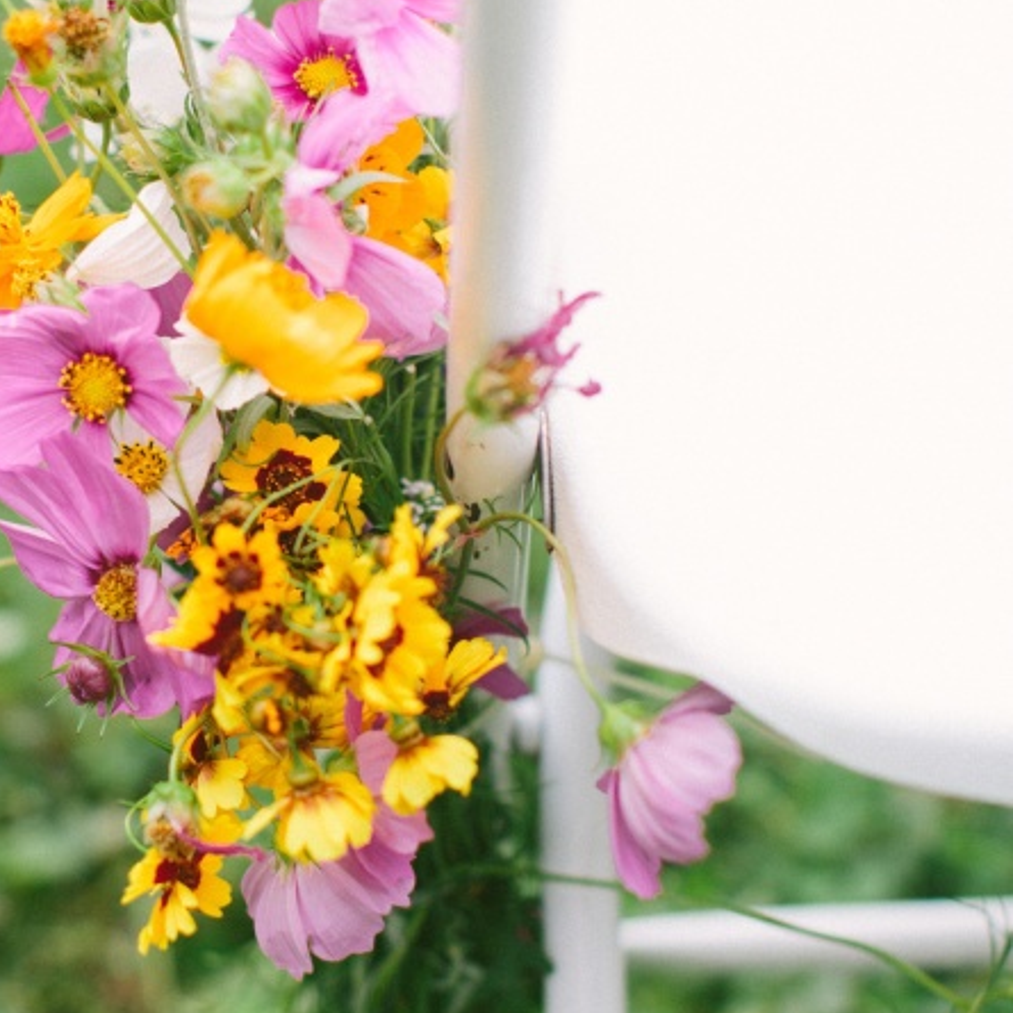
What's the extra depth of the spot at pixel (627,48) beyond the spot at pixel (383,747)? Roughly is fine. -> Around 12 cm.
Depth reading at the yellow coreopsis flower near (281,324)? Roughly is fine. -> Around 68 cm.
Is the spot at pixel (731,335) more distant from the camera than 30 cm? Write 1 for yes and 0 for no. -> 1
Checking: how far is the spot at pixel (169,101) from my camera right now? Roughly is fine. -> Around 78 cm.
